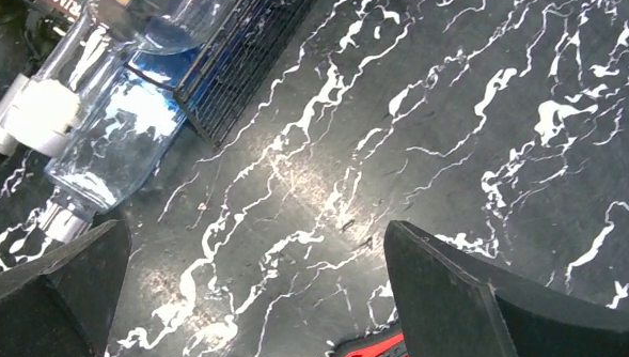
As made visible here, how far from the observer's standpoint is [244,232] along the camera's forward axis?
383 mm

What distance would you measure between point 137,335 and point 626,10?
50.5 cm

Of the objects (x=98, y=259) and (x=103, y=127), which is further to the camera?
(x=103, y=127)

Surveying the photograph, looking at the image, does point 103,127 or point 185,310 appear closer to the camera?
point 103,127

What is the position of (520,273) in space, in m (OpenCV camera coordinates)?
(0.166, 0.077, 0.399)

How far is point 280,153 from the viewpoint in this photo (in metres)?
0.393

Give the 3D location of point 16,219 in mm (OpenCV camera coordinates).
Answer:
(-254, 35, 368)

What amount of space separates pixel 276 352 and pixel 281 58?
0.247 metres

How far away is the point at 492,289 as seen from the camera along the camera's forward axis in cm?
9.0

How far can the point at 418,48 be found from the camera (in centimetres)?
41.3

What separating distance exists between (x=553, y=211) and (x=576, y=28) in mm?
163

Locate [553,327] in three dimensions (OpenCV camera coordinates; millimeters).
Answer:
(33, 21, 69)

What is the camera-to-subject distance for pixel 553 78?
0.420 meters

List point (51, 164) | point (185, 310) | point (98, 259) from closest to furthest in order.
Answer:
point (98, 259)
point (51, 164)
point (185, 310)

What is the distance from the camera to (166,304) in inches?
14.62

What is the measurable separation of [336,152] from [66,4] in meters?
0.237

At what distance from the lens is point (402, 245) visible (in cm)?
13.5

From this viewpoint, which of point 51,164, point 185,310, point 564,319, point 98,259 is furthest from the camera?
point 185,310

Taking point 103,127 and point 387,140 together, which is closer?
point 103,127

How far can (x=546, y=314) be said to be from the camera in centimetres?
7.4

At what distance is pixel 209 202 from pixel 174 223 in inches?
1.36

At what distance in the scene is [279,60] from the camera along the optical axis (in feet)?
1.318

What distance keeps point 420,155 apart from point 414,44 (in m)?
0.098
